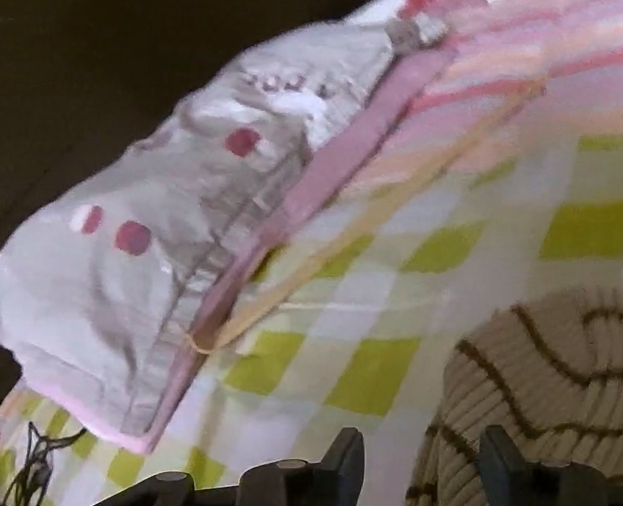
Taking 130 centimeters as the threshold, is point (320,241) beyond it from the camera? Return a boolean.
false

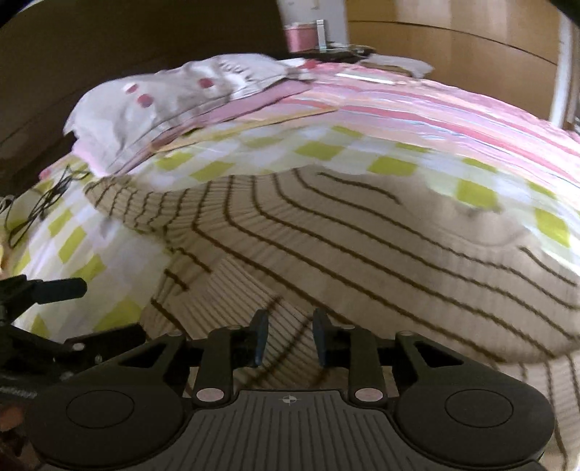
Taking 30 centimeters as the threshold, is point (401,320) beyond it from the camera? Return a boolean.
false

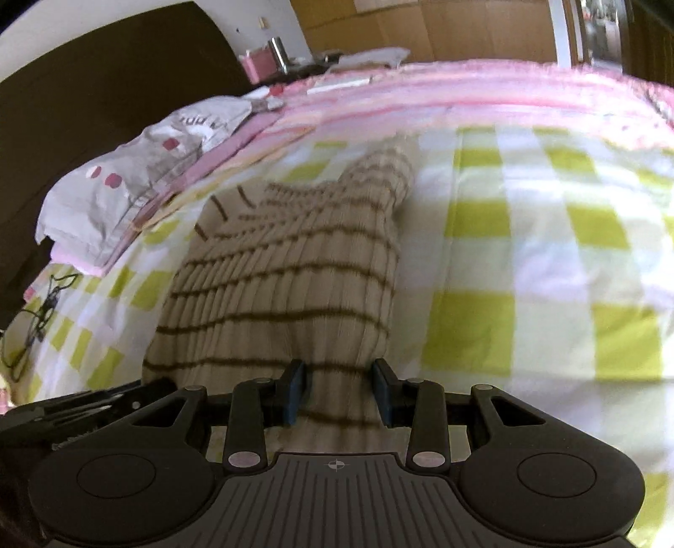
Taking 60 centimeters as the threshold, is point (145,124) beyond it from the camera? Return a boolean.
true

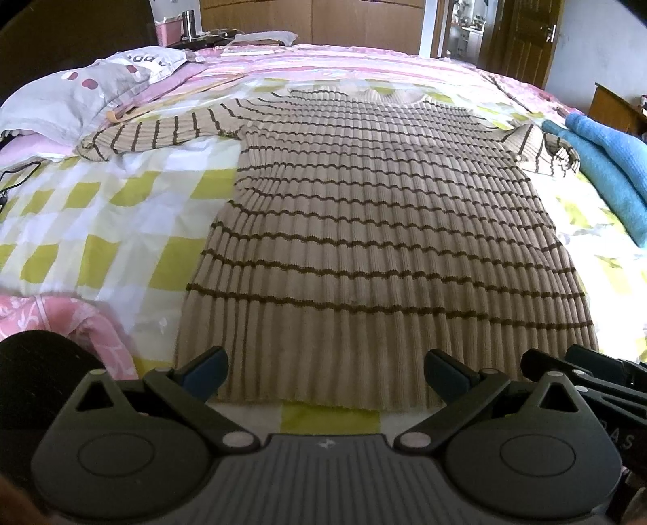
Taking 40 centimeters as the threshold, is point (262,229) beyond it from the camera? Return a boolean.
false

